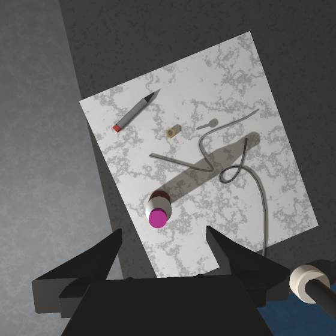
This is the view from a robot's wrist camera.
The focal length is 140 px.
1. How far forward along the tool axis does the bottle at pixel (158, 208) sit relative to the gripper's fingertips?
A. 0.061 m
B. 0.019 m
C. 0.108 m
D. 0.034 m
C. 0.108 m
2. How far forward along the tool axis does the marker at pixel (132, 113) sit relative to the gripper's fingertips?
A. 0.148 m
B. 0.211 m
B. 0.211 m
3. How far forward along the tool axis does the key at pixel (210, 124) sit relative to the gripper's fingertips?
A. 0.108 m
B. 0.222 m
B. 0.222 m
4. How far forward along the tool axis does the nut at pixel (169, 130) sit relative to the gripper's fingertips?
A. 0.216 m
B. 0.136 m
A. 0.216 m
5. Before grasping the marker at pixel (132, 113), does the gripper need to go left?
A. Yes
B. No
A. Yes
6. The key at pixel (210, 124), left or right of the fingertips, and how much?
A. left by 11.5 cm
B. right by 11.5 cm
B. right by 11.5 cm
